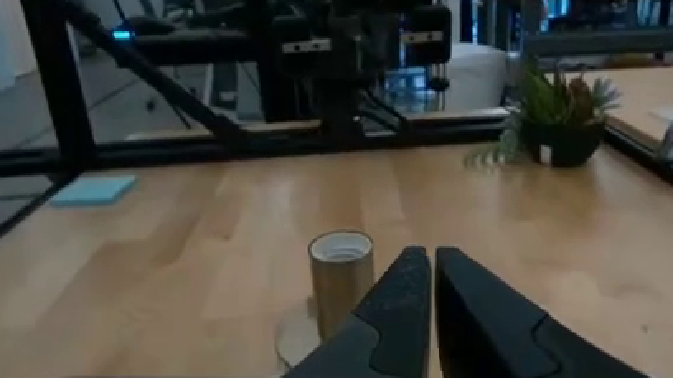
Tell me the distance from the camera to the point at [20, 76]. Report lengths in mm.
5043 millimetres or so.
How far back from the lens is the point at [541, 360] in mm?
The point at [541, 360] sits about 61 millimetres away.
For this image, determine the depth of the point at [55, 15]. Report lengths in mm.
Approximately 684 millimetres.
